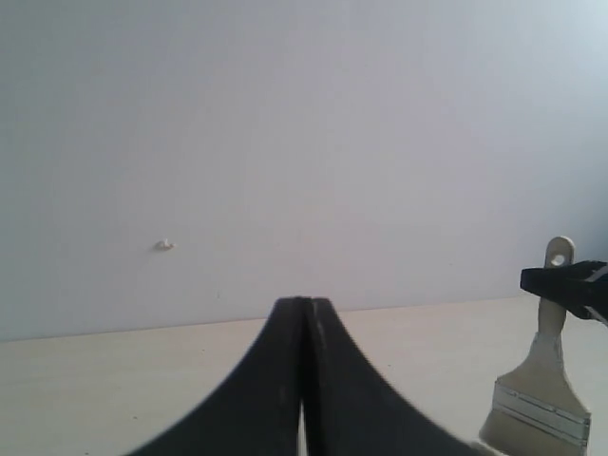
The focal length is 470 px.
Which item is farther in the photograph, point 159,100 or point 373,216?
point 373,216

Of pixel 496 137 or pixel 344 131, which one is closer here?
pixel 344 131

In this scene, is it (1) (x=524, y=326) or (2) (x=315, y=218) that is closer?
(2) (x=315, y=218)

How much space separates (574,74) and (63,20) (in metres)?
0.760

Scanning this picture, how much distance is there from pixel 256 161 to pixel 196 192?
0.298ft

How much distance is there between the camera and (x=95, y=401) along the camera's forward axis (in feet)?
1.637

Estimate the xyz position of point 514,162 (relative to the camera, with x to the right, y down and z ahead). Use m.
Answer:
(0.359, -0.075, 0.797)

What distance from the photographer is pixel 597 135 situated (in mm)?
840

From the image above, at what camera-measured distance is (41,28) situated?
0.516 metres

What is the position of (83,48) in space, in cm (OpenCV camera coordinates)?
(-24.8, -17.9, 53.5)

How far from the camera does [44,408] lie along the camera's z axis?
0.479 meters

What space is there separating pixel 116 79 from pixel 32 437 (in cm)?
38.5

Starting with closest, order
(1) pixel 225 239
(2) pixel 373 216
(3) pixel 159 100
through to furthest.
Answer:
(3) pixel 159 100
(1) pixel 225 239
(2) pixel 373 216

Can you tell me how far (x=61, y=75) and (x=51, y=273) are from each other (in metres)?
0.245

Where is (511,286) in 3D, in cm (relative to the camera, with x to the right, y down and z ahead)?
(39.3, 14.9, 88.4)

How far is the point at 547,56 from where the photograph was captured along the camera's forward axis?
2.473 ft

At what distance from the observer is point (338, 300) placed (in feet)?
2.493

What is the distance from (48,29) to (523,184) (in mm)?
744

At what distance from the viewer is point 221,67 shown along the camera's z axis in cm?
59.2

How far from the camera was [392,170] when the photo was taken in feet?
2.369

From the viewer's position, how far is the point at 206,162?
0.622 meters

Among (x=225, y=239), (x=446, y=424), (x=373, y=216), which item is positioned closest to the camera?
(x=446, y=424)

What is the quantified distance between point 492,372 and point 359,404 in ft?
2.085
